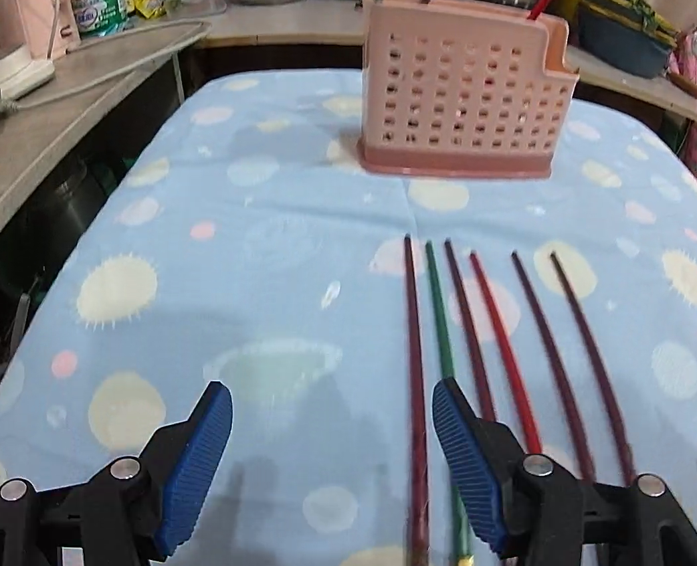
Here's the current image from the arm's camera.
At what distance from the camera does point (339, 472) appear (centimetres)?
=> Close to 18.1 cm.
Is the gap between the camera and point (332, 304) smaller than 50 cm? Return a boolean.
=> True
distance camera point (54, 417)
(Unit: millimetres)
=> Maybe 183 mm.
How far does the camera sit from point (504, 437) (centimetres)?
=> It's roughly 8.7 cm from the lens.
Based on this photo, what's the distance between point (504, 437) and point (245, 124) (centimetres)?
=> The distance is about 40.0 cm.
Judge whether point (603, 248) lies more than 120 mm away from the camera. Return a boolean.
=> True
